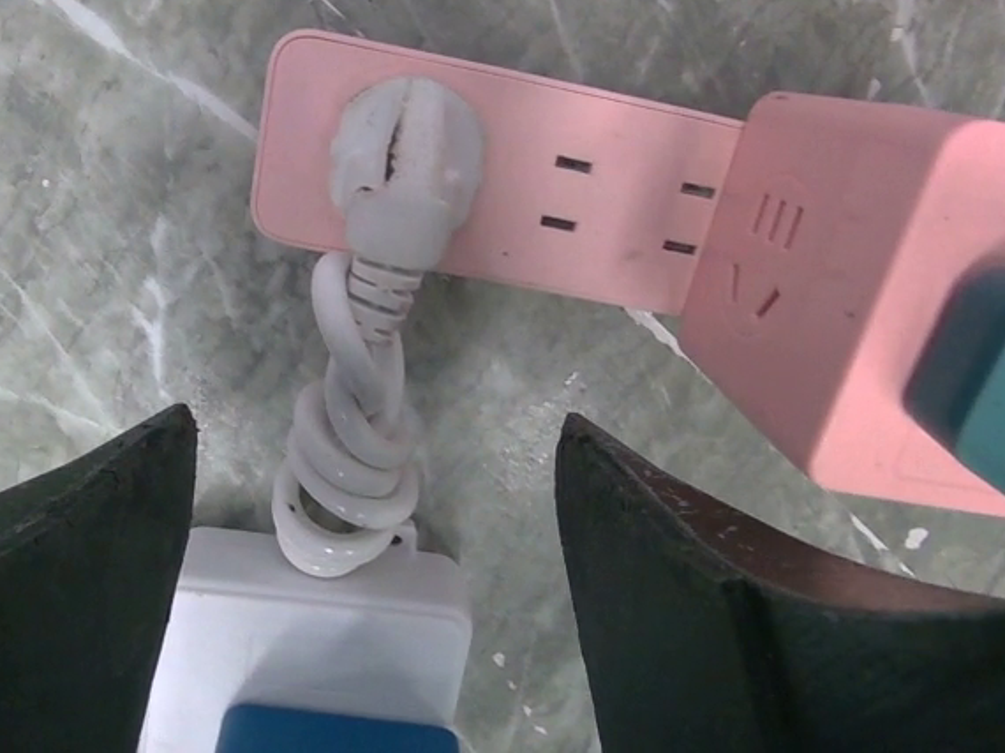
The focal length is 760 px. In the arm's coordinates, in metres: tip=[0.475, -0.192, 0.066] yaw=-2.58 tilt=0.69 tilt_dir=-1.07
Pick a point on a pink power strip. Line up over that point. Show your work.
Pink power strip: pixel (796, 228)
Where the gripper would land: (375, 414)
Gap right in the picture ≈ 0.074 m
Gap up in the picture ≈ 0.040 m
Picture right, in the arm's axes = (cos(yaw), sin(yaw)) = (cos(-2.58), sin(-2.58)) = (-0.846, -0.533)
Picture up, in the arm's axes = (-sin(yaw), cos(yaw)) = (0.533, -0.846)
Move = gap right × picture right + gap up × picture up = 0.074 × (-0.846, -0.533) + 0.040 × (0.533, -0.846) = (-0.041, -0.073) m
Target = tip + move = (0.475, -0.192) + (-0.041, -0.073) = (0.434, -0.265) m
Distance to move = √((-0.041)² + (-0.073)²) = 0.084 m
Lined up to begin with (within 0.02 m)? 0.084 ≥ 0.02, so no
